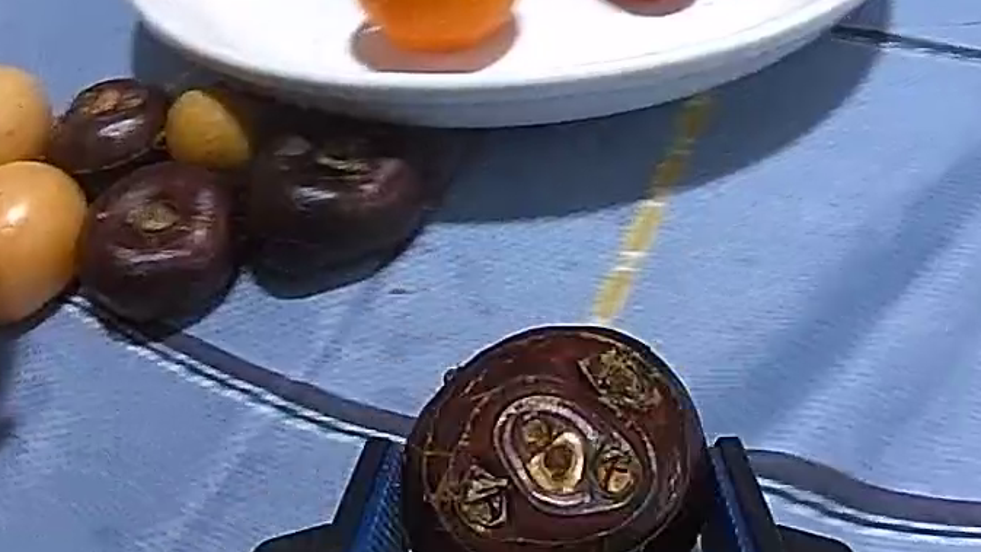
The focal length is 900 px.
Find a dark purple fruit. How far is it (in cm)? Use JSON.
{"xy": [159, 239], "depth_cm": 18.8}
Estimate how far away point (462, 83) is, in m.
0.19
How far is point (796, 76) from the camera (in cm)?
24.7
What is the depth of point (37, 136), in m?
0.22
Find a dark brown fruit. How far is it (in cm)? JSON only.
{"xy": [555, 463], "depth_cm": 10.5}
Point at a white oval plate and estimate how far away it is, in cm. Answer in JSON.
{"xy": [280, 29], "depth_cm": 26.0}
